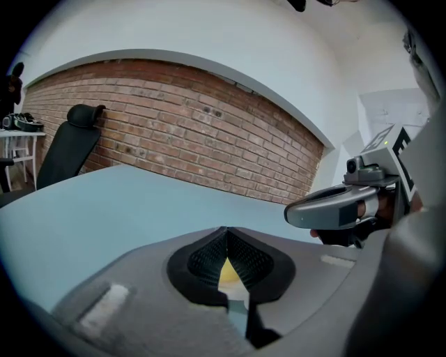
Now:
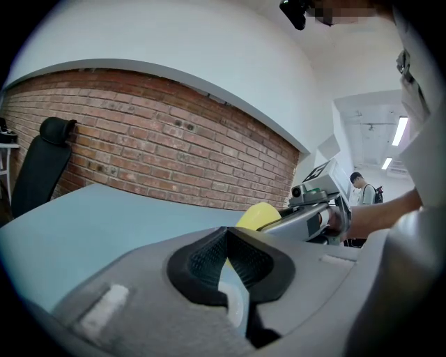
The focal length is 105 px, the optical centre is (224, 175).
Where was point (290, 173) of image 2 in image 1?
[314, 167]
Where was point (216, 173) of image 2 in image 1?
[241, 160]
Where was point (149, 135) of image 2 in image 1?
[178, 120]
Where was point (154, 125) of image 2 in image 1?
[183, 111]
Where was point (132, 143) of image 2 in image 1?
[162, 128]
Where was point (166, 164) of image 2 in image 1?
[194, 148]
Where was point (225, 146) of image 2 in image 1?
[251, 134]
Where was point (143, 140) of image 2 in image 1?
[172, 125]
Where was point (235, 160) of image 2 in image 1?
[260, 149]
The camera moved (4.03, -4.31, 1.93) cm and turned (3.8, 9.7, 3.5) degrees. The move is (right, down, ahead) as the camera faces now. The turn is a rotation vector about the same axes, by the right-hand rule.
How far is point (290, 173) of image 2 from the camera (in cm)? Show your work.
In image 1: (314, 167)
Lens distortion: too large to triangulate
Estimated depth ~ 95.6 cm
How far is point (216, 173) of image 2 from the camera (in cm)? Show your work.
In image 1: (241, 160)
Lens distortion: small
With the camera's turn undone = (241, 160) rotated by (-3.8, -9.7, -3.5) degrees = (222, 167)
Shift in x = 222 - 216 = 6 px, too small to triangulate
Estimated depth ~ 64.8 cm
